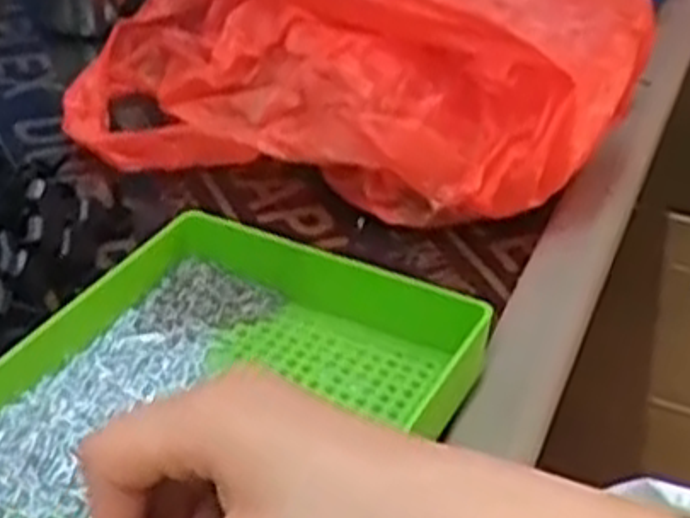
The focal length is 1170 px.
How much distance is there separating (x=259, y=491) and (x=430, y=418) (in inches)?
7.42

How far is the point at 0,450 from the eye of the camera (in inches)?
16.27

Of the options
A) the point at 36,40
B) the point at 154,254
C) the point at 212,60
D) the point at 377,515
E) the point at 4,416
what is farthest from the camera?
the point at 36,40

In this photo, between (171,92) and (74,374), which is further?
(171,92)

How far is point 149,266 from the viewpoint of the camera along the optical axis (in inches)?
19.80

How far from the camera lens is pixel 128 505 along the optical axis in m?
0.337

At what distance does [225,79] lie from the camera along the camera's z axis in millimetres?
635

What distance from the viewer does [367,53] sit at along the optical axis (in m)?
0.580

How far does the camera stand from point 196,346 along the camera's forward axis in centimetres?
47.4

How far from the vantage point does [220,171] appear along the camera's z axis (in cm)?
60.5

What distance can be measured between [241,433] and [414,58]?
0.320 m

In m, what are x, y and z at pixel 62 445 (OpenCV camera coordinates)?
(-0.101, 0.067, 0.419)

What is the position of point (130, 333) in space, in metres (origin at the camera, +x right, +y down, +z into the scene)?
(-0.087, 0.030, 0.476)

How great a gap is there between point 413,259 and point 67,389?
0.602 feet

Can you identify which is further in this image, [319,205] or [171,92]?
[171,92]

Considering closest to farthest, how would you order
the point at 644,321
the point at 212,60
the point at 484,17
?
the point at 484,17 → the point at 212,60 → the point at 644,321

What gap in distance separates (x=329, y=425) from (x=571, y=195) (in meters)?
0.267

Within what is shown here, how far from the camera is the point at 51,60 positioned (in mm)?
723

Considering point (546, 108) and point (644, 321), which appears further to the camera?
point (644, 321)

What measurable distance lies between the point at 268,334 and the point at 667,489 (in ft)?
0.839

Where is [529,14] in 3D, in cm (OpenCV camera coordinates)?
(8.6, -11.5, 54.7)

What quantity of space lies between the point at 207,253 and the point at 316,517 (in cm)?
22.4

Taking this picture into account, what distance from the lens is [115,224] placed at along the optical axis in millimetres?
565
